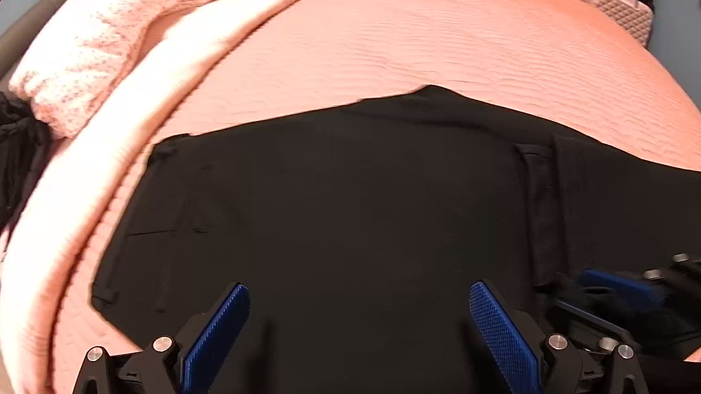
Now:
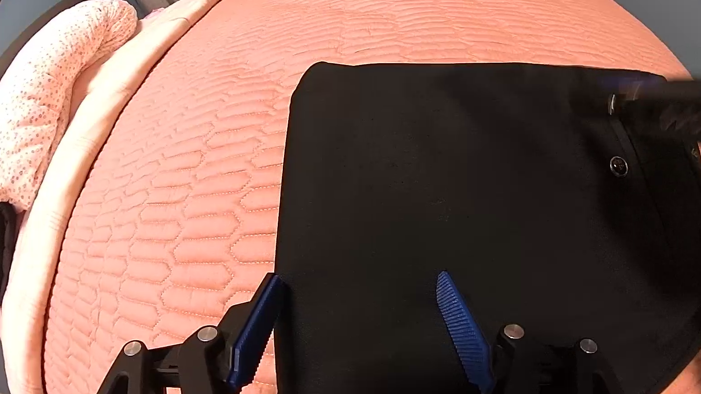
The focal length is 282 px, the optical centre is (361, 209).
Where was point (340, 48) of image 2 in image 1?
[487, 69]
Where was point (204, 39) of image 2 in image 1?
[318, 17]
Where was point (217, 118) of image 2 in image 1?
[373, 94]
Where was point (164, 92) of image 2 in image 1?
[281, 54]
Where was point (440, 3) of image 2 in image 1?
[555, 54]
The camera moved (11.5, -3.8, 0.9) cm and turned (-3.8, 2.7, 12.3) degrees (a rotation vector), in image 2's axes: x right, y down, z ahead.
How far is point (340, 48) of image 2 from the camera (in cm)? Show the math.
Same point in image 1: (487, 69)
Lens distortion: too large to triangulate
Depth ≈ 25.6 cm
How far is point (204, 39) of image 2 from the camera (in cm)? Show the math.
Same point in image 1: (318, 17)
Lens distortion: too large to triangulate
Depth ≈ 38.9 cm
